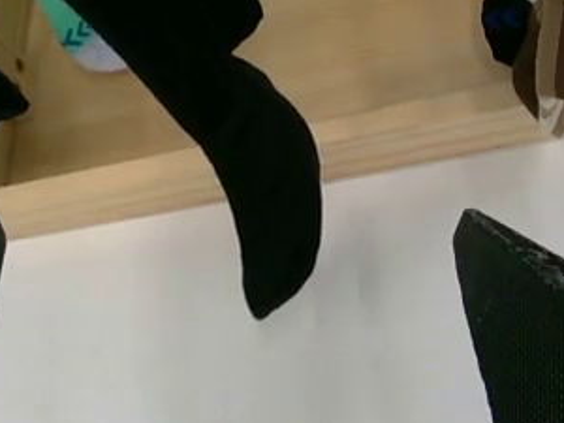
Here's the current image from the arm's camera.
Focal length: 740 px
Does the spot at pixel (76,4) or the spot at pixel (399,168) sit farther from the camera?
the spot at pixel (399,168)
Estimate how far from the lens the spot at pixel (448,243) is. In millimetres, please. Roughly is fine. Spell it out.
four hundred twenty-eight millimetres
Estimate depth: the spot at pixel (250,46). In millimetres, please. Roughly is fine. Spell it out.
five hundred ten millimetres
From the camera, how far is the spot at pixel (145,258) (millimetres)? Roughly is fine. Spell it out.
four hundred eighty millimetres
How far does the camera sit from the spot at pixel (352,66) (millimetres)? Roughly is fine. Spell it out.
four hundred eighty-one millimetres
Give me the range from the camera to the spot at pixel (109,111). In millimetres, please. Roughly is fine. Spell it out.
five hundred twenty-five millimetres
